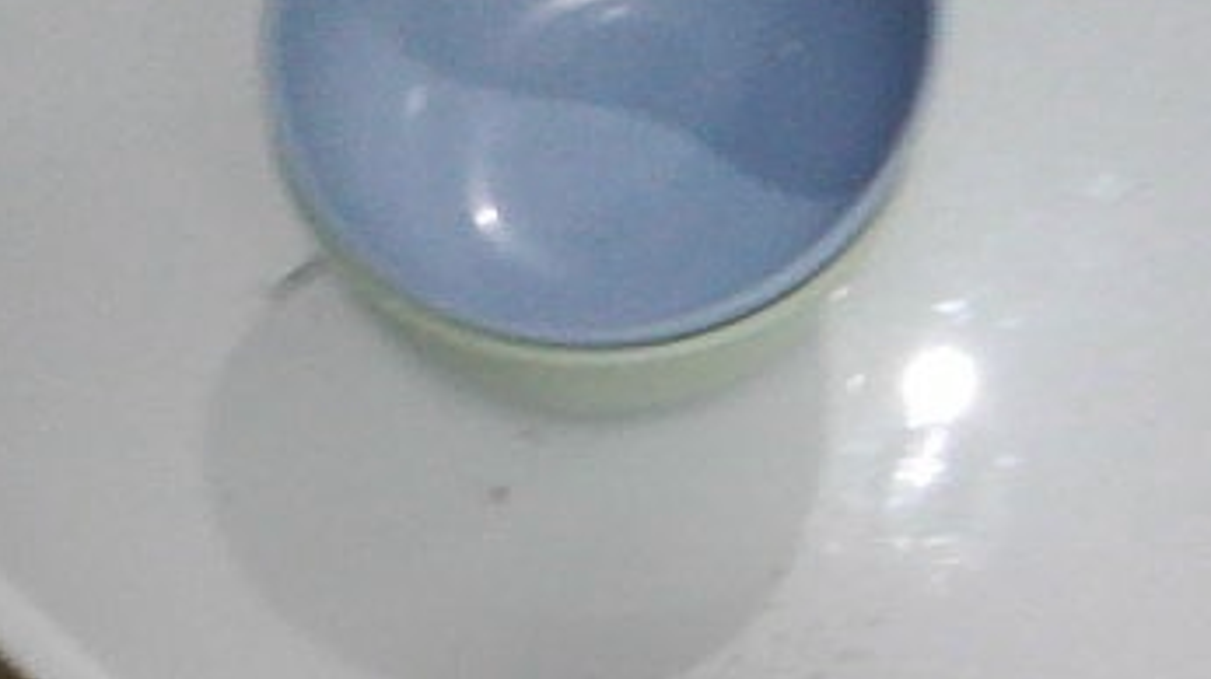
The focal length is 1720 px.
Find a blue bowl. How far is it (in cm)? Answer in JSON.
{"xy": [603, 33], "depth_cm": 40.0}
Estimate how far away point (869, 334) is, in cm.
40.4
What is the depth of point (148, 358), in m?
0.395
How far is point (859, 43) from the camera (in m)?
0.367
